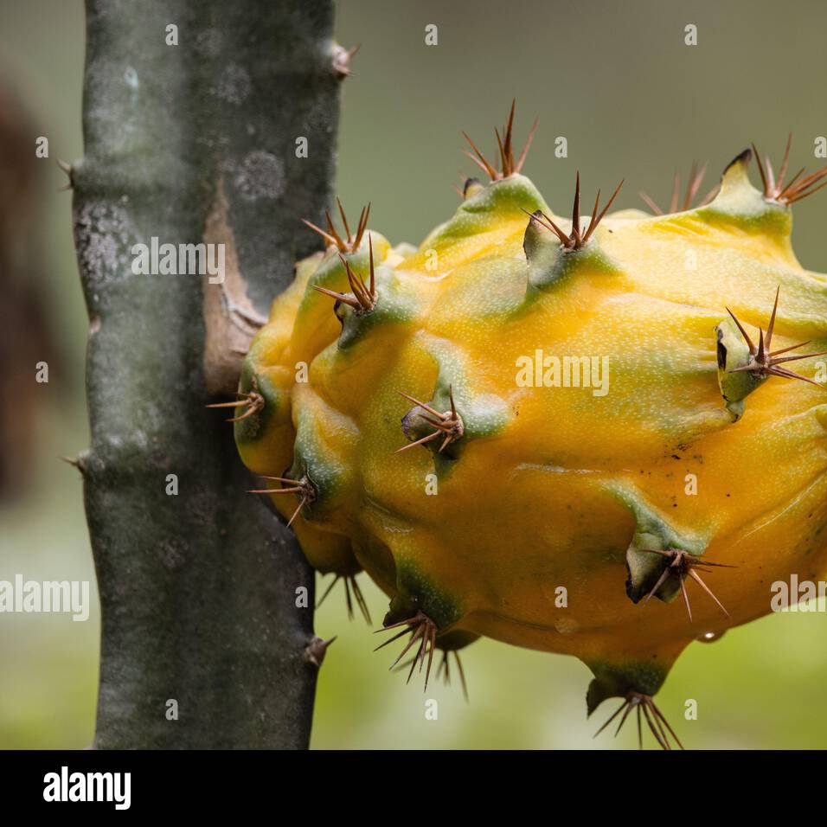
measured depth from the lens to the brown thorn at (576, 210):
10.5 inches
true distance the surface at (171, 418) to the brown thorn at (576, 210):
3.4 inches
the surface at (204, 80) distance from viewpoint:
12.4 inches
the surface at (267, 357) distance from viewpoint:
11.9 inches
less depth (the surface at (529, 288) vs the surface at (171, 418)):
the surface at (529, 288)
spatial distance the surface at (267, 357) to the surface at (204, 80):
2.0 inches
